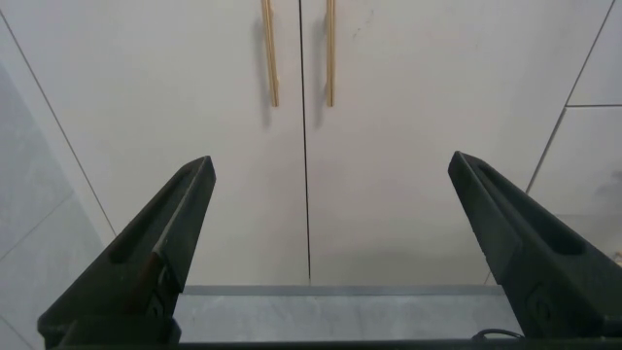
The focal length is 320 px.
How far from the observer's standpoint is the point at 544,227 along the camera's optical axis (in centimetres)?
8.5

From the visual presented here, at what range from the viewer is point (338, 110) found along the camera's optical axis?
0.465m

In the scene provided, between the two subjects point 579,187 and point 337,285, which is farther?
point 337,285

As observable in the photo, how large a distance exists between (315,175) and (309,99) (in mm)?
133

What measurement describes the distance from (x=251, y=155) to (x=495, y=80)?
37.8 cm

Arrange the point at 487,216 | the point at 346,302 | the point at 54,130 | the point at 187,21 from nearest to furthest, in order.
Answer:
the point at 487,216 → the point at 187,21 → the point at 54,130 → the point at 346,302

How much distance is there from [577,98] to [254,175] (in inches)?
19.98

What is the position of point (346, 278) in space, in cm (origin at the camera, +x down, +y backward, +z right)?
(21.5, -68.9, 8.4)

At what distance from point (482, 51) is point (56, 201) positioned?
706mm

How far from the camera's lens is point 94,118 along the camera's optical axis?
479 millimetres

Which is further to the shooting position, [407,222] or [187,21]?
[407,222]

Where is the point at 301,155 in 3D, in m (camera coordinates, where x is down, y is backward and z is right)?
(-0.041, -0.511, -0.010)

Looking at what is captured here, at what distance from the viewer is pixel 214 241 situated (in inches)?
24.68

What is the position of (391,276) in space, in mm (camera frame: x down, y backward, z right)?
(208, -680, 180)

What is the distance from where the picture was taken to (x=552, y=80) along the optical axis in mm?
433

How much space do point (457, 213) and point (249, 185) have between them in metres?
0.382

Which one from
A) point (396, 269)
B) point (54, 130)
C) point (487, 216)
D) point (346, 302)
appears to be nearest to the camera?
point (487, 216)

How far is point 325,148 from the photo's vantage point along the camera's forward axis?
502 millimetres

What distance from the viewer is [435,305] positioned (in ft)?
2.473

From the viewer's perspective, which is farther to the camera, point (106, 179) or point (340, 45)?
point (106, 179)

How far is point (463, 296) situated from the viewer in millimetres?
767

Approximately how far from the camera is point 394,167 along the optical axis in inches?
20.51

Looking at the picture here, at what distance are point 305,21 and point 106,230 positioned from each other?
1.787 ft
